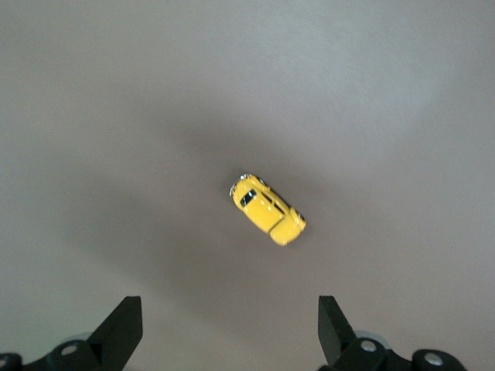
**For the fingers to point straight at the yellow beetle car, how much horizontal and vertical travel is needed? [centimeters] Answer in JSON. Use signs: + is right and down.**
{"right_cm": 1.4, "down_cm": -3.4}

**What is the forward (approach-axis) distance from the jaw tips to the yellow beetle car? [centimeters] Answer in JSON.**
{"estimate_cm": 21.1}

